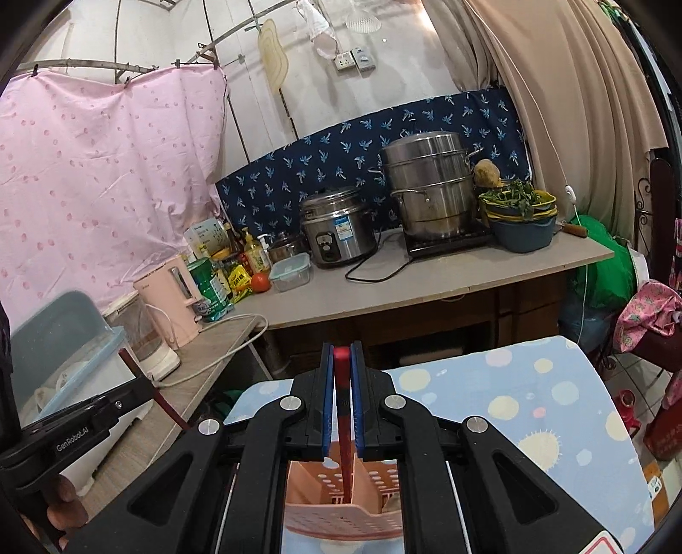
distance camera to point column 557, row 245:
58.7 centimetres.
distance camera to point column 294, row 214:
119.5 centimetres.
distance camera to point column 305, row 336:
84.5 centimetres.
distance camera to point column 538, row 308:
67.3 centimetres.
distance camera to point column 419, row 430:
6.1 centimetres.
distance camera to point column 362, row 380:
8.9 centimetres.
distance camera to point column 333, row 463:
21.7 centimetres.
